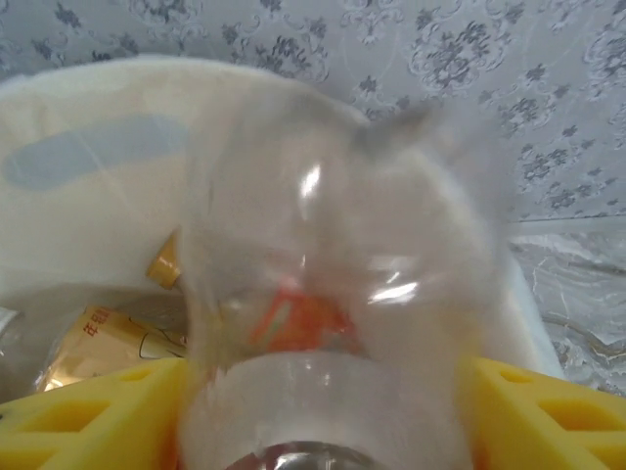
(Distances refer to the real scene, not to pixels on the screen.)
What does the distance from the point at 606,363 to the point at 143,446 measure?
0.444 metres

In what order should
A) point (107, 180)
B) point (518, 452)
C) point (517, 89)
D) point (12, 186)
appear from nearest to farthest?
point (518, 452) < point (12, 186) < point (107, 180) < point (517, 89)

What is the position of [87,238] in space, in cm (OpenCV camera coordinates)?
(-13.3, 0.2, 22.1)

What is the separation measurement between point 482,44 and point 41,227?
27.9 centimetres

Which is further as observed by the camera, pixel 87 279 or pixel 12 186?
pixel 87 279

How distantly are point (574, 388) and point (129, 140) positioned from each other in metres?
0.195

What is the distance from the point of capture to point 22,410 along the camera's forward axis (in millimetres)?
66

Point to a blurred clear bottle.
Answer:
(333,255)

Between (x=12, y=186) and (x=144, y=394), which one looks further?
(x=12, y=186)

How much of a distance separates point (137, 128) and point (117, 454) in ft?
0.507

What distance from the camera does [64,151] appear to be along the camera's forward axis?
0.180m

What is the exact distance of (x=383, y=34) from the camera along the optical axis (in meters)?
0.233

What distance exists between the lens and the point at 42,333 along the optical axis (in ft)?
0.660

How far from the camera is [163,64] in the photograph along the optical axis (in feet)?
0.517

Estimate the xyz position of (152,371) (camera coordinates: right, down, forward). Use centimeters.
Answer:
(-3.5, 2.9, 8.1)

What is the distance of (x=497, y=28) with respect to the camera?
232 mm

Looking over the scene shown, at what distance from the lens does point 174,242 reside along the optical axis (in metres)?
0.244

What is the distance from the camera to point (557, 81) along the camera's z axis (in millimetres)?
271
